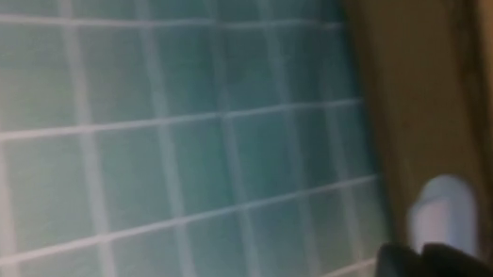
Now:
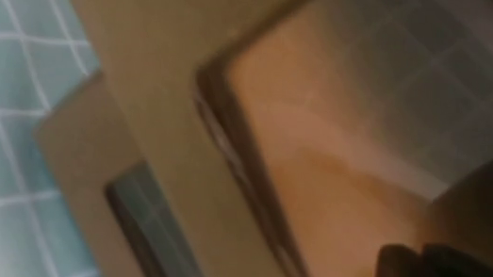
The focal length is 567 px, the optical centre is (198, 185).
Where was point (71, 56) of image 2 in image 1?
out of view
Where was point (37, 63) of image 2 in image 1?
out of view
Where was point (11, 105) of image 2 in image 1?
out of view
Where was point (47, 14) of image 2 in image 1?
out of view
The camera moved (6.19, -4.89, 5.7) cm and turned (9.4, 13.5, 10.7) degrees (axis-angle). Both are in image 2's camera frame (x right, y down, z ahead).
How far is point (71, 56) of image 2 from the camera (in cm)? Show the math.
Match in image 1: out of view, so can't triangulate
Depth ≈ 38.6 cm
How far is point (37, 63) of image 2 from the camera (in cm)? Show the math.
Match in image 1: out of view, so can't triangulate
Depth ≈ 35.9 cm
